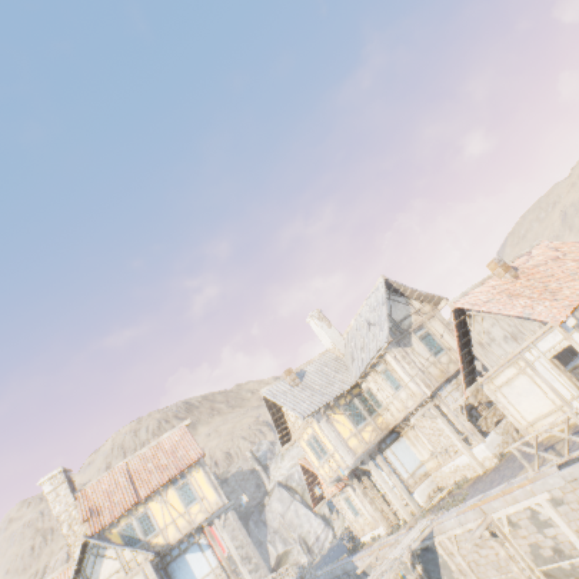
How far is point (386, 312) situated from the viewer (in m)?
22.7

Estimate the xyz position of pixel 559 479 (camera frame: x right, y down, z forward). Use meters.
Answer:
(8.03, 5.55, 13.24)

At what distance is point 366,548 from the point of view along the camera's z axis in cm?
2812

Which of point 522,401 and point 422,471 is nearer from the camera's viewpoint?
point 522,401

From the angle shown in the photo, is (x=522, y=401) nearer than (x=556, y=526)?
No

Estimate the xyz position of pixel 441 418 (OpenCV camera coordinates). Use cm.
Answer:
(734, 602, 2175)

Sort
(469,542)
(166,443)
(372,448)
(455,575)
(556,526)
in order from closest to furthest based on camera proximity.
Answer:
(556,526) < (469,542) < (455,575) < (372,448) < (166,443)

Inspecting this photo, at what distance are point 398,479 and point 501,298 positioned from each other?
12.3 metres

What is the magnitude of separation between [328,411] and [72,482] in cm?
1746

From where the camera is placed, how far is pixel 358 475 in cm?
2850

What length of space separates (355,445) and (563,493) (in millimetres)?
11838

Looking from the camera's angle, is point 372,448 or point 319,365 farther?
point 319,365

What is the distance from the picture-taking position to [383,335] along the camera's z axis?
22.3 metres

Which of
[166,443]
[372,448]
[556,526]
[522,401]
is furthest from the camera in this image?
[166,443]

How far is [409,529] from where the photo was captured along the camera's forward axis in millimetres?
22624

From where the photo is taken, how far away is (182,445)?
31.5 metres

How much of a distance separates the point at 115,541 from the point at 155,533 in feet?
6.72

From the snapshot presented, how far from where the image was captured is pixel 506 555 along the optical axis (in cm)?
1649

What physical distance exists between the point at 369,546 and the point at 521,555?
13.6 meters

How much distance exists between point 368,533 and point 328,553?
13.8m

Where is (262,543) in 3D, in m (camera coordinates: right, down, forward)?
(-2.77, 31.43, 61.84)

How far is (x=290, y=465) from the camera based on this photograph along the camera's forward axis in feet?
219

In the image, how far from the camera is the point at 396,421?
24322mm
